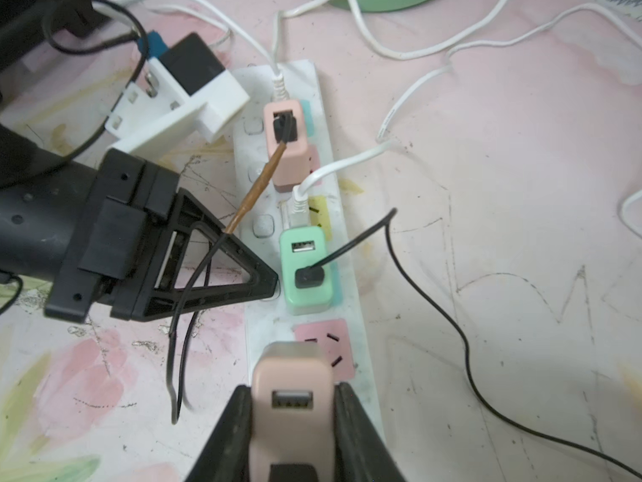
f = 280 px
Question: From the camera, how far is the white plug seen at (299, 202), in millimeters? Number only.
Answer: 177

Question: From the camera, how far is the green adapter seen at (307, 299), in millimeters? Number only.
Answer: 153

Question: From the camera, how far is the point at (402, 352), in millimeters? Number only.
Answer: 214

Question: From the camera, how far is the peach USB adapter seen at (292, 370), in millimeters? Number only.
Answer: 80

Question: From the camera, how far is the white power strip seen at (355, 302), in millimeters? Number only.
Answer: 205

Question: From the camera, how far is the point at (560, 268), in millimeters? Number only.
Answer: 244

